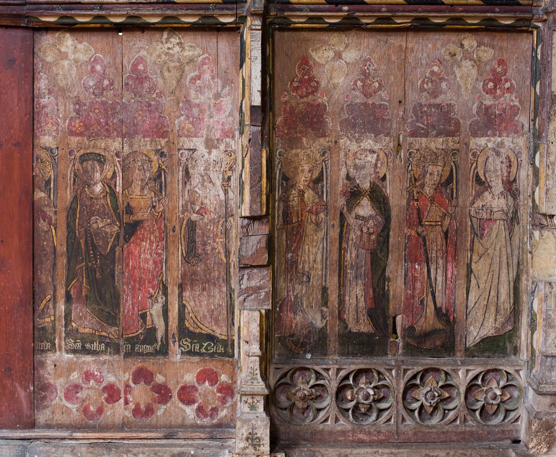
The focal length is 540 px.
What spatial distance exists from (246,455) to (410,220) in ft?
6.63

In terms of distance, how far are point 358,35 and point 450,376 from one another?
8.41 feet

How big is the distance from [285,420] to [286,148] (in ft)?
6.47

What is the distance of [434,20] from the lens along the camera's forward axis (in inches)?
149

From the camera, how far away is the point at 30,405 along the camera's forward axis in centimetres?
396

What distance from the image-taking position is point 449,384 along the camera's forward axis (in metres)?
3.97

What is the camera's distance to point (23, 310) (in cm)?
394

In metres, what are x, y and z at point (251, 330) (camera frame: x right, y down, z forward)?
(-0.18, 0.70, 3.71)

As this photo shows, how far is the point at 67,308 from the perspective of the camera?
13.0ft

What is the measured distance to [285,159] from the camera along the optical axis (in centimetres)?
390

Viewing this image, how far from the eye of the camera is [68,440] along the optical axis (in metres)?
3.91

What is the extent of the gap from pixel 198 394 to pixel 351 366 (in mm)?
1137

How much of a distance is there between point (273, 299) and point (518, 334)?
5.95ft

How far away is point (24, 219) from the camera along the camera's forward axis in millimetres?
3920

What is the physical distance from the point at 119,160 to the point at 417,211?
2.20 m

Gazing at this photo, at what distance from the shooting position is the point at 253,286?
3756mm

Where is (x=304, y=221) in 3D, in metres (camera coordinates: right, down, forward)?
(0.19, -0.05, 3.93)

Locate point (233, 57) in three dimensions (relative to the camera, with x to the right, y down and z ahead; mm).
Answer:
(-321, -1225, 3896)
